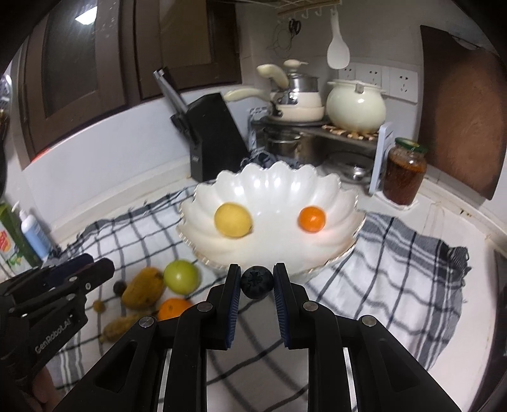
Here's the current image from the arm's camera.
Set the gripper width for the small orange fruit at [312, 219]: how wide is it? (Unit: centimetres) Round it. 5
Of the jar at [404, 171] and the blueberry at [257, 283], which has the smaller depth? blueberry
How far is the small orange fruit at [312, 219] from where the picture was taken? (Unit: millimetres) 301
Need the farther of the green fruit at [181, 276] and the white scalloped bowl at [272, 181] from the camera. white scalloped bowl
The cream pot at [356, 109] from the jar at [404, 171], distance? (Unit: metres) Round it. 0.17
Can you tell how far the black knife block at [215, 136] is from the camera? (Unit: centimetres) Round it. 45
